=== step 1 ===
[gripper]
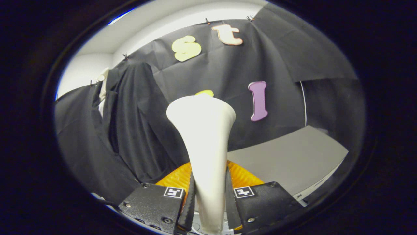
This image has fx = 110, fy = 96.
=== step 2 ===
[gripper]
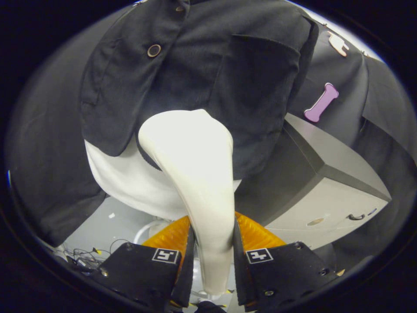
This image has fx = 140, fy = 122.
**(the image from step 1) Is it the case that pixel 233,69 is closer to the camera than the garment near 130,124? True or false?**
false

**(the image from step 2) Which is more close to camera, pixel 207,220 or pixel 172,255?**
pixel 172,255

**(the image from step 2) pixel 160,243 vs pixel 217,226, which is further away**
pixel 217,226

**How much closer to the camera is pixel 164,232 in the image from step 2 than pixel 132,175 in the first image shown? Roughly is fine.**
152 millimeters

